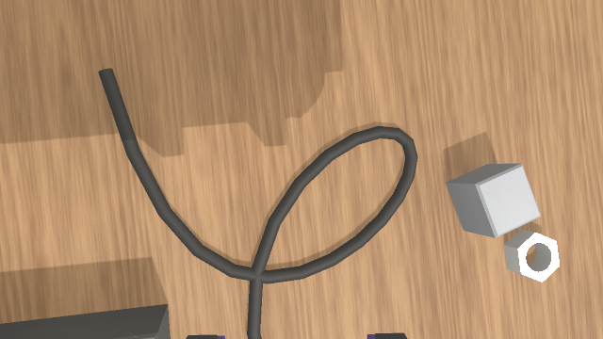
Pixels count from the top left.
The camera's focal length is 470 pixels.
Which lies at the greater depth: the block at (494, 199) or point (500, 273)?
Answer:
Point (500, 273).
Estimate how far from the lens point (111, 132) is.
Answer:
Approximately 18.3 cm.
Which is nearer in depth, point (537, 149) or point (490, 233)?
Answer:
Point (490, 233).
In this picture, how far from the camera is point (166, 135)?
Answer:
Approximately 18.7 cm.
